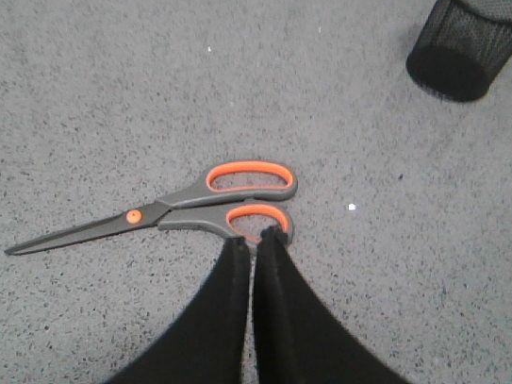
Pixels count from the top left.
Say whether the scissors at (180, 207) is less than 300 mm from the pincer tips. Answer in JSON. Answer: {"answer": true}
